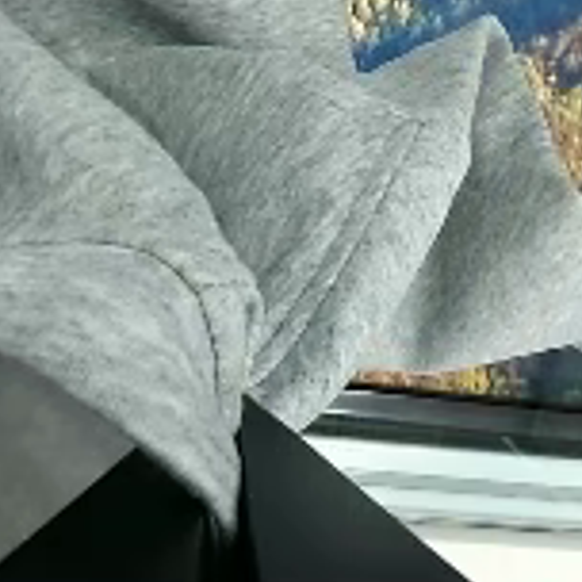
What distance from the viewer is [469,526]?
0.413 m

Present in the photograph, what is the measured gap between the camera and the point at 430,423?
39.4 centimetres

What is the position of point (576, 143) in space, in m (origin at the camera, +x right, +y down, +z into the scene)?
(0.114, -0.059, 0.366)

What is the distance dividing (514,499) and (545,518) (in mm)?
19

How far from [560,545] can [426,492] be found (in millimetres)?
75

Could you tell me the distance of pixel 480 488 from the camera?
409 millimetres

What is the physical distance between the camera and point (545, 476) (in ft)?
1.344

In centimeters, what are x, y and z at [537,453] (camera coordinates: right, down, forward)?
(11.2, 7.4, 40.7)

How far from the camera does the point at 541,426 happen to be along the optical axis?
0.404 metres

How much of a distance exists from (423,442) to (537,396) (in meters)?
0.055

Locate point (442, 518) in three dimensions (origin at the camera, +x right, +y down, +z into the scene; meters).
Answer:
(0.070, 0.105, 0.409)

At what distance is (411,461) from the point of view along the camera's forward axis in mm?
398

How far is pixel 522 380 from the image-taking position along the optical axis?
1.302 ft

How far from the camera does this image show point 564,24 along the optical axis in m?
0.354

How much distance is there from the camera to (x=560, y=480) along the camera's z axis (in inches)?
16.20
